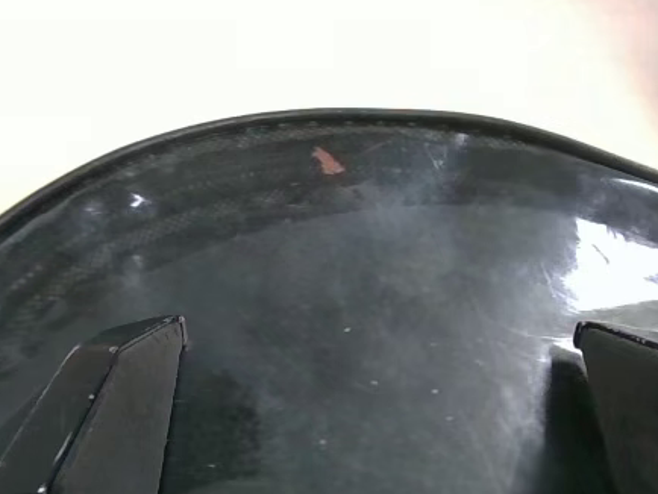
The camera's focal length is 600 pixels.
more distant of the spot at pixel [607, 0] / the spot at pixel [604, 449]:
The spot at pixel [607, 0]
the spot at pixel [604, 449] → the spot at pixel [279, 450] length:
5.6 cm
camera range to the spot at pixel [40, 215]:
11.2 cm
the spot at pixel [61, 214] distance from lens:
11.3 cm
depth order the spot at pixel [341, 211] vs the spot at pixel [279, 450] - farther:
The spot at pixel [341, 211]
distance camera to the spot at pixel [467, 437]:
10.1 cm
